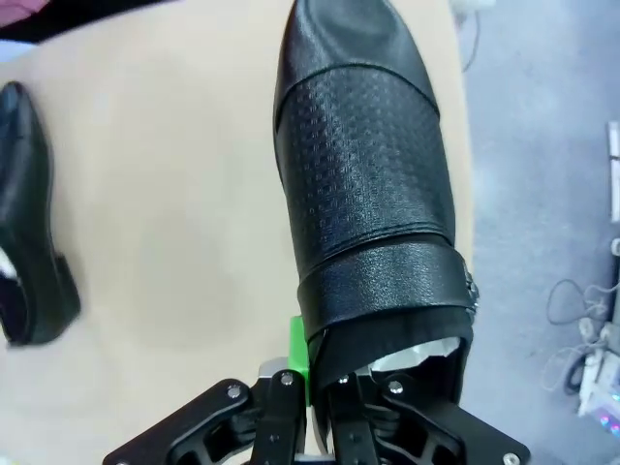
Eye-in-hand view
1. The spot at pixel x=524, y=271 and the buckled shoe at x=367, y=174: distance?
A: 151.3 cm
B: 232.5 cm
A
2. So is the spot at pixel x=222, y=280 further from the camera than 17 cm, would you say?
A: Yes
B: No
A
3. how far away is the buckled shoe at x=367, y=174 from the camera in this shot
A: 11.6 cm
B: 17.7 cm
A
4. what is distance of the spot at pixel x=40, y=349 to the camera
A: 17.3 cm
B: 32.3 cm
C: 9.3 cm
D: 60.5 cm
B
5. Tell me the distance between the camera and the spot at pixel x=542, y=352.
A: 50.0 cm
B: 236.4 cm
C: 140.9 cm
D: 84.0 cm
C
6. Taking 200 cm as the threshold, is the spot at pixel x=524, y=271 beyond it from the camera?
A: No
B: Yes
A
7. the spot at pixel x=522, y=387 or the spot at pixel x=285, y=234 nearer to camera
A: the spot at pixel x=522, y=387
B: the spot at pixel x=285, y=234
B
8. Checking: how far is the spot at pixel x=348, y=100 from my camera right now?
A: 12.1 cm
B: 5.8 cm
C: 25.2 cm
D: 2.8 cm
A
